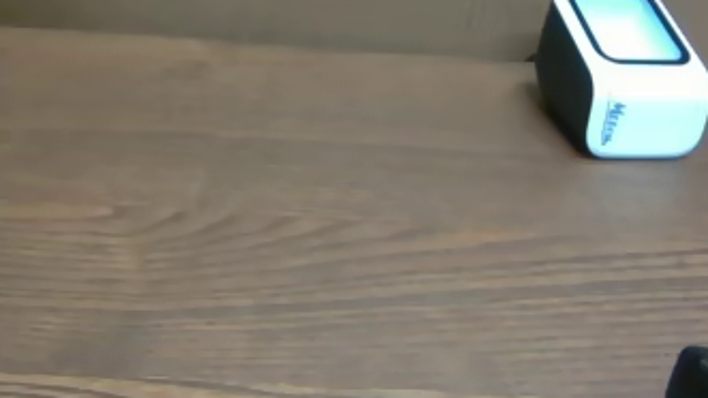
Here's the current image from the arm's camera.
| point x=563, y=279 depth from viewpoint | 15.4 inches |
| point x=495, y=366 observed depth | 13.1 inches |
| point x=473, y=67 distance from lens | 24.1 inches |
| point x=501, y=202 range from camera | 17.6 inches |
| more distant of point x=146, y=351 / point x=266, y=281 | point x=266, y=281 |
